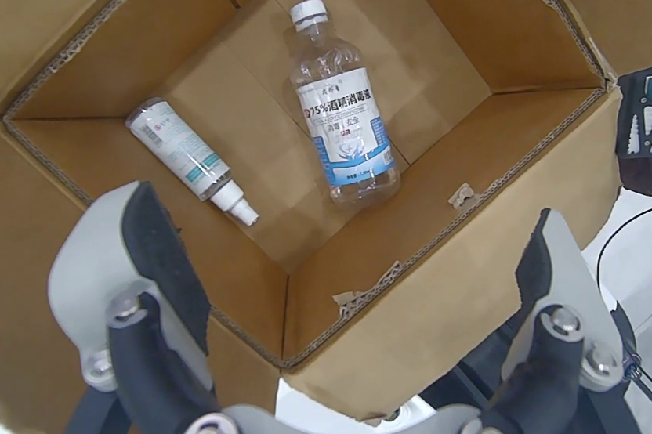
**gripper aperture needed for the bottle at x=335, y=91 in millimetres?**
62mm

**What's the depth of the bottle at x=335, y=91 in this frame in millimetres?**
307mm

**Tell me the actual length of the bottle at x=335, y=91. (Unit: millimetres)**
180mm

